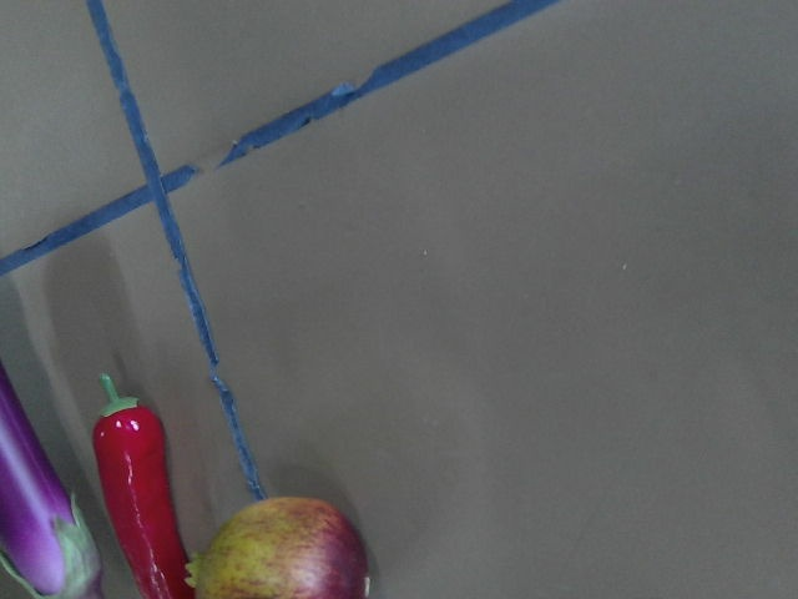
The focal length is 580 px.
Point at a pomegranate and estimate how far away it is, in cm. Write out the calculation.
Location: (281, 549)
Endpoints: (208, 547), (364, 547)
Apparent size = 364 - 208 = 156 px
Physical size ≈ 7.2 cm
Depth = focal length * physical size / apparent size = 580 * 7.2 / 156 = 26.8 cm
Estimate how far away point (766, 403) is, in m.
0.24
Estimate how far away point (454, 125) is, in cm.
27.0
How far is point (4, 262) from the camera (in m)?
0.37
